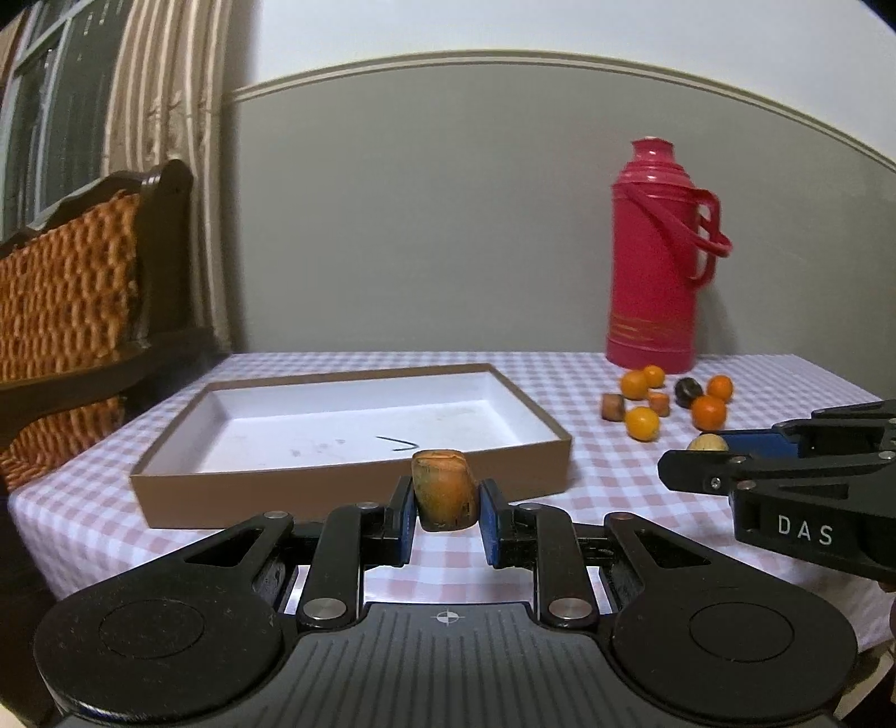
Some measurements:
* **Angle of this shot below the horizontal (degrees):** 16
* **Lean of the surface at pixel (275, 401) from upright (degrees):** 4
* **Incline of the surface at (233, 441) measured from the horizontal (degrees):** 1
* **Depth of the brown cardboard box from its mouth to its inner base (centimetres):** 4.4
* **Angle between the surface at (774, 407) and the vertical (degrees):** 90
